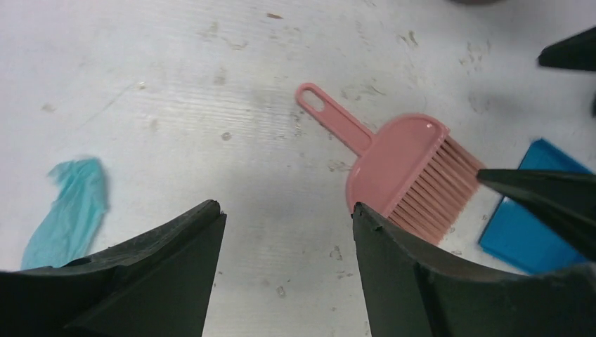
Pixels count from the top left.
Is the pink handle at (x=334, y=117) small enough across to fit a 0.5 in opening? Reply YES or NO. NO
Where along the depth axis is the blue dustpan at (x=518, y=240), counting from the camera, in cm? 30.4 cm
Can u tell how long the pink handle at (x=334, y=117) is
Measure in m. 0.082 m
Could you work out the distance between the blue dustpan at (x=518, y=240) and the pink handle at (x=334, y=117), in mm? 227 mm
